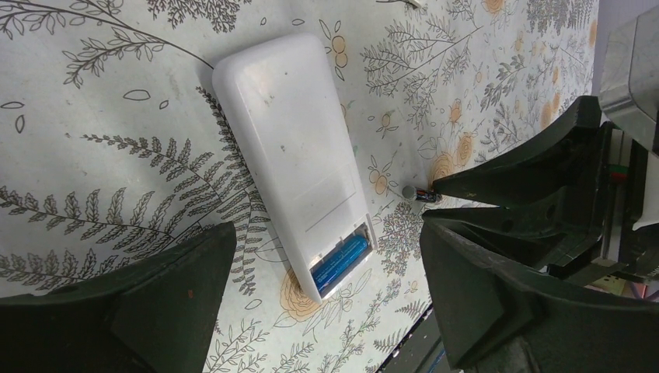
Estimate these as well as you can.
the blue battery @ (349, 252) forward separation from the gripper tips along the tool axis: 1.6 centimetres.
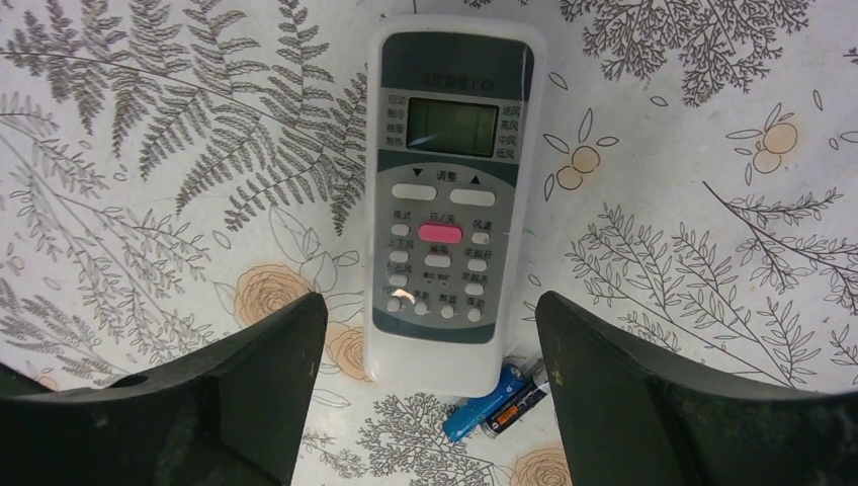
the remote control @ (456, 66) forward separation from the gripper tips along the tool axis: 4.1 centimetres.
